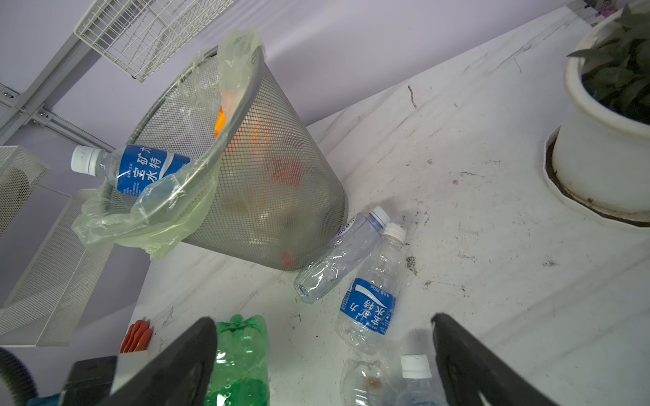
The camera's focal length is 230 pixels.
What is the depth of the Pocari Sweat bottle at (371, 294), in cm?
31.2
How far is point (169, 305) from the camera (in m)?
0.57
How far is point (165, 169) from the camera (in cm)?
29.2
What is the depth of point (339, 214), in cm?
41.0
